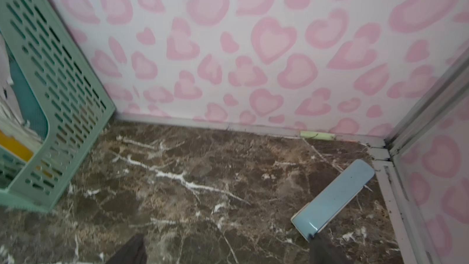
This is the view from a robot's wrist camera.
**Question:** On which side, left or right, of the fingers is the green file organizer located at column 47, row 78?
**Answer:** Should be left.

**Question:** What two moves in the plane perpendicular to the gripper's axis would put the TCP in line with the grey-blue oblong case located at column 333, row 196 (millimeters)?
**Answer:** Shift 164 mm to the right and 131 mm down.

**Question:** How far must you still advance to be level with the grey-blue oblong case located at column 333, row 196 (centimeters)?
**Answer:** 17.0 cm from the fingertips.

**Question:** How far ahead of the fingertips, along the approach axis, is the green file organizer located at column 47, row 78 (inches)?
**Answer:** Roughly 11.2 in ahead of the tips.

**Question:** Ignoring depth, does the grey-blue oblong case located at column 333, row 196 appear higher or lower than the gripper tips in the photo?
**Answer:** The grey-blue oblong case located at column 333, row 196 is higher in the photo.

